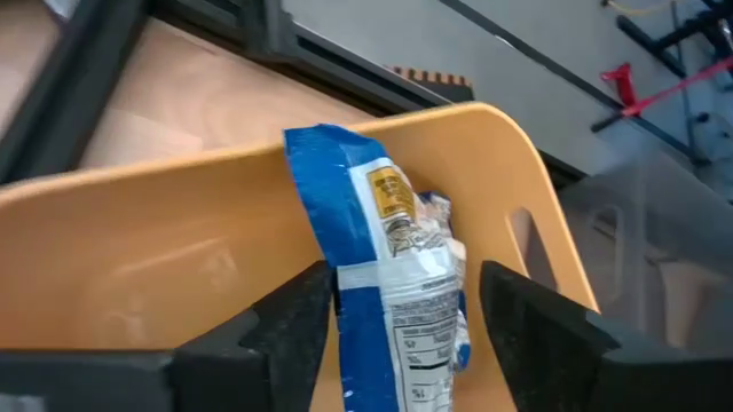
1. Say the robot moves its gripper 2 centimetres forward in the direction it's pointing. Would the fingertips end up short of where they'd be level with the yellow bin at <149, 246>?
[1] Yes
[2] No
1
2. Which way along the image's horizontal axis does the blue-white packet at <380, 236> need to go to meet the yellow bin at <149, 246>? Select left or right.
[1] left
[2] right
1
3. If the gripper has to get closer to the blue-white packet, which way should it move vertically in the image, down or up?
[1] down
[2] up
2
4. The yellow bin at <149, 246> is fixed. To meet it, should the blue-white packet go farther from the camera or closer to the camera? Select one of those two.
[1] closer
[2] farther
2
